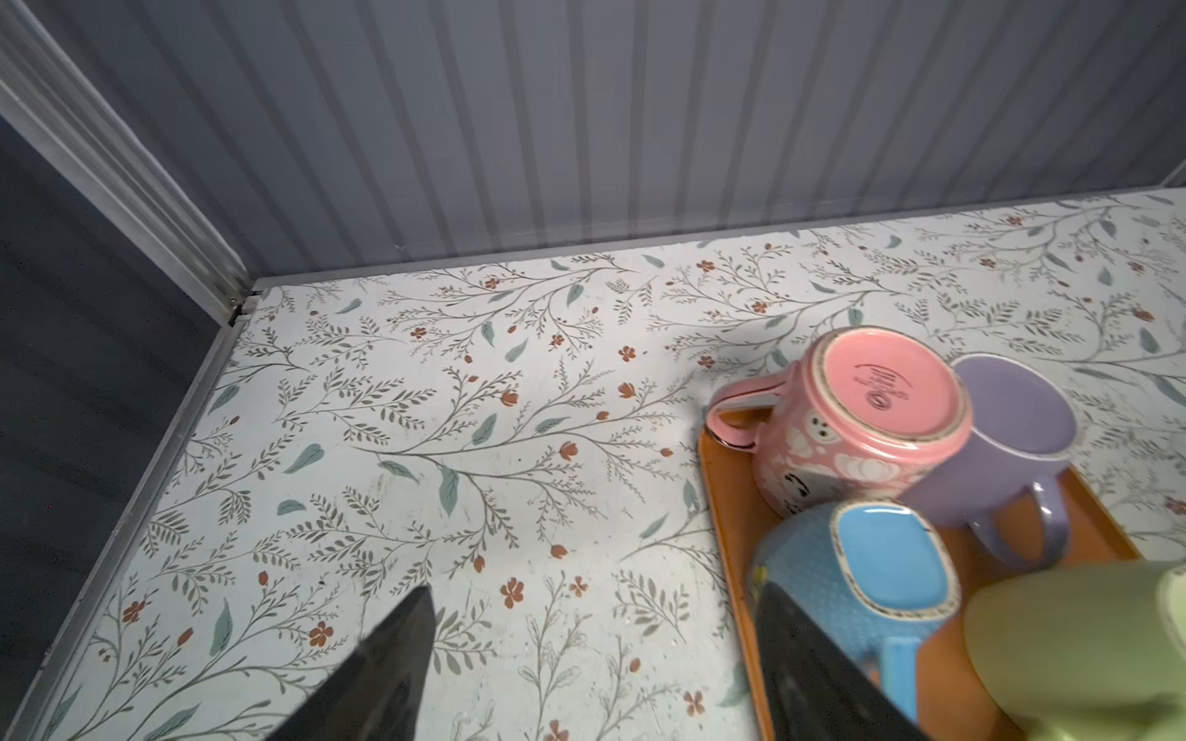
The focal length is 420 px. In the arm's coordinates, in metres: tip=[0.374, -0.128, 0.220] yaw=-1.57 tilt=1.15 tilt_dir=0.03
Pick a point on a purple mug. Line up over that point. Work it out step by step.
Purple mug: at (1010, 461)
Spot straight below the gripper: (607, 688)
Error right in the picture ~ 0.234 m
Error up in the picture ~ 0.091 m
Picture right, in the arm's axes = (cos(yaw), sin(yaw)) = (cos(-1.57), sin(-1.57)) = (0.001, -1.000)
Picture up, in the arm's axes = (-sin(yaw), cos(yaw)) = (1.000, 0.001)
Move = error right * picture right + error up * picture up = 0.234 * (0.001, -1.000) + 0.091 * (1.000, 0.001) = (0.091, -0.234) m
New position = tip + move = (0.374, -0.128) + (0.091, -0.234) = (0.465, -0.362) m
Distance to move = sqrt(0.091**2 + (-0.234)**2) = 0.251 m
Already lined up (within 0.02 m)? 0.251 >= 0.02, so no
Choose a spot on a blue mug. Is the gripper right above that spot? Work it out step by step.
Blue mug: at (858, 559)
Spot straight below the gripper: (607, 688)
Error right in the picture ~ 0.119 m
Error up in the picture ~ 0.037 m
Picture right, in the arm's axes = (cos(yaw), sin(yaw)) = (cos(-1.57), sin(-1.57)) = (0.001, -1.000)
Picture up, in the arm's axes = (-sin(yaw), cos(yaw)) = (1.000, 0.001)
Move = error right * picture right + error up * picture up = 0.119 * (0.001, -1.000) + 0.037 * (1.000, 0.001) = (0.037, -0.119) m
New position = tip + move = (0.374, -0.128) + (0.037, -0.119) = (0.411, -0.247) m
Distance to move = sqrt(0.037**2 + (-0.119)**2) = 0.125 m
Lined up (within 0.02 m)? 0.125 >= 0.02, so no
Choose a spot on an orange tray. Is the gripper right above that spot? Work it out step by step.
Orange tray: at (961, 714)
Spot straight below the gripper: (607, 688)
Error right in the picture ~ 0.204 m
Error up in the picture ~ -0.013 m
Picture right, in the arm's axes = (cos(yaw), sin(yaw)) = (cos(-1.57), sin(-1.57)) = (0.001, -1.000)
Picture up, in the arm's axes = (-sin(yaw), cos(yaw)) = (1.000, 0.001)
Move = error right * picture right + error up * picture up = 0.204 * (0.001, -1.000) + (-0.013) * (1.000, 0.001) = (-0.013, -0.204) m
New position = tip + move = (0.374, -0.128) + (-0.013, -0.204) = (0.361, -0.332) m
Distance to move = sqrt((-0.013)**2 + (-0.204)**2) = 0.204 m
Lined up (within 0.02 m)? 0.204 >= 0.02, so no
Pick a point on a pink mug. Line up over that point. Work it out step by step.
Pink mug: at (871, 418)
Spot straight below the gripper: (607, 688)
Error right in the picture ~ 0.143 m
Error up in the picture ~ 0.098 m
Picture right, in the arm's axes = (cos(yaw), sin(yaw)) = (cos(-1.57), sin(-1.57)) = (0.001, -1.000)
Picture up, in the arm's axes = (-sin(yaw), cos(yaw)) = (1.000, 0.001)
Move = error right * picture right + error up * picture up = 0.143 * (0.001, -1.000) + 0.098 * (1.000, 0.001) = (0.098, -0.143) m
New position = tip + move = (0.374, -0.128) + (0.098, -0.143) = (0.472, -0.271) m
Distance to move = sqrt(0.098**2 + (-0.143)**2) = 0.173 m
Already lined up (within 0.02 m)? 0.173 >= 0.02, so no
